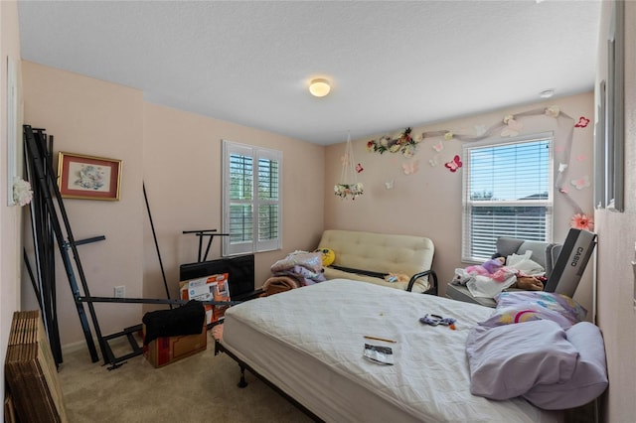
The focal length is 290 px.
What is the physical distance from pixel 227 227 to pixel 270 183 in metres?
0.95

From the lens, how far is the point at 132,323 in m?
2.79

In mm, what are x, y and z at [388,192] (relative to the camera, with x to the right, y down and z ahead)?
(1036, -286, 4215)

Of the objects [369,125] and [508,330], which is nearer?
[508,330]

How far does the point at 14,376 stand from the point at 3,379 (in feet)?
0.26

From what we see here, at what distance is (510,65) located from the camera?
2227mm

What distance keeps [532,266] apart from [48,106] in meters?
4.47

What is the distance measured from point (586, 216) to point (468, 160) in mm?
1255

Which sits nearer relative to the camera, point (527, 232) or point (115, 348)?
point (115, 348)

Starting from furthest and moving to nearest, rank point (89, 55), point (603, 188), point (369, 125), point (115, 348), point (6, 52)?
point (369, 125) → point (115, 348) → point (89, 55) → point (603, 188) → point (6, 52)

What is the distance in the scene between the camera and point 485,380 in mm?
1128

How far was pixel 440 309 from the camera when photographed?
2.03 metres

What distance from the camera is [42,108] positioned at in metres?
2.29

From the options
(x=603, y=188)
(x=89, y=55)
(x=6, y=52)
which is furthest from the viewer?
(x=89, y=55)

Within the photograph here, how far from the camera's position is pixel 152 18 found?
1709 millimetres

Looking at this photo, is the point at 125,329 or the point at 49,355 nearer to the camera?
the point at 49,355

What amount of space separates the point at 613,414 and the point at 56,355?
10.8 ft

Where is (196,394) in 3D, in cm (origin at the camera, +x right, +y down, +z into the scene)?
(-83, 125, 195)

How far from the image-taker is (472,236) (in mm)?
3484

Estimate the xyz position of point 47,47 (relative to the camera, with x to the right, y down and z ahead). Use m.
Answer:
(-1.92, -1.17, 2.02)

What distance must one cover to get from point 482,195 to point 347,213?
2.01m

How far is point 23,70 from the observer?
86.2 inches

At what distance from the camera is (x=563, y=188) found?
2859 mm
